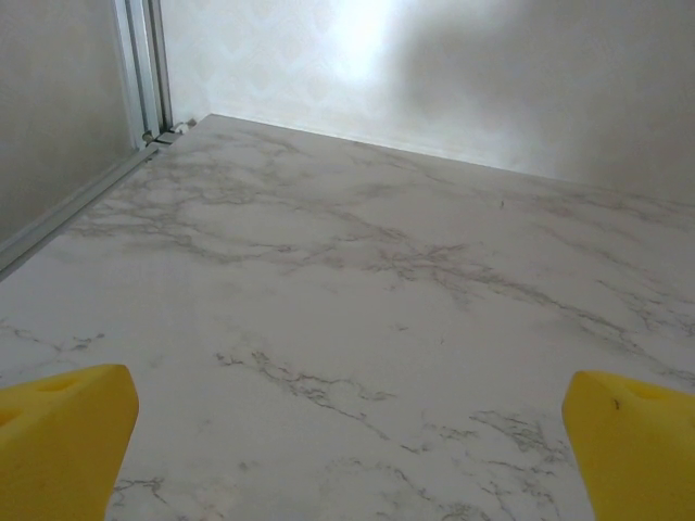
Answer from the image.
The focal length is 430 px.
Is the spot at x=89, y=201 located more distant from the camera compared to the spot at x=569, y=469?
yes
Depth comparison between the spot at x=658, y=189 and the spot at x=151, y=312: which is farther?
the spot at x=658, y=189
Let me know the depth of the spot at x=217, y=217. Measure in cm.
around 33.2 centimetres
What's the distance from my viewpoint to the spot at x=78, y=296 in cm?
around 25.0 centimetres
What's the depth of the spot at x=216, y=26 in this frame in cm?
around 43.9 centimetres
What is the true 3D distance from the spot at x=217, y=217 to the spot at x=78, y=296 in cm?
around 11.5 centimetres
